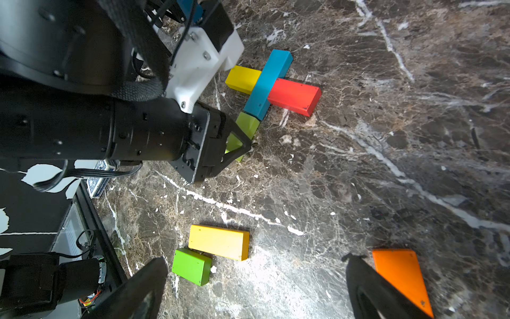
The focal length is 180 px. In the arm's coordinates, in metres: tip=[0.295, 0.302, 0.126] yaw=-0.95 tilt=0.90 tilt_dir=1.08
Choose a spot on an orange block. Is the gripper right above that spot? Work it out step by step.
Orange block: at (399, 276)
Going straight down, the gripper lands at: (306, 246)
Error right in the picture ~ 0.073 m
Error up in the picture ~ -0.014 m
Picture right, in the arm's axes = (cos(yaw), sin(yaw)) = (cos(-0.95), sin(-0.95)) = (0.582, -0.813)
Picture up, in the arm's axes = (-sin(yaw), cos(yaw)) = (0.813, 0.582)
Move = error right * picture right + error up * picture up = 0.073 * (0.582, -0.813) + (-0.014) * (0.813, 0.582) = (0.031, -0.067) m
Target = tip + move = (0.295, 0.302) + (0.031, -0.067) = (0.326, 0.235) m
Length of the move = sqrt(0.031**2 + (-0.067)**2) = 0.074 m
Lined up (within 0.02 m)? 0.074 >= 0.02, so no
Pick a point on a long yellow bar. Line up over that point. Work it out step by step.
Long yellow bar: at (217, 242)
Going straight down, the gripper lands at: (306, 246)
Error right in the picture ~ -0.108 m
Error up in the picture ~ 0.001 m
Picture right, in the arm's axes = (cos(yaw), sin(yaw)) = (cos(-0.95), sin(-0.95)) = (0.582, -0.813)
Picture up, in the arm's axes = (-sin(yaw), cos(yaw)) = (0.813, 0.582)
Move = error right * picture right + error up * picture up = -0.108 * (0.582, -0.813) + 0.001 * (0.813, 0.582) = (-0.062, 0.088) m
Target = tip + move = (0.295, 0.302) + (-0.062, 0.088) = (0.233, 0.390) m
Length of the move = sqrt((-0.062)**2 + 0.088**2) = 0.108 m
Lined up before moving (within 0.02 m)? 0.108 >= 0.02, so no
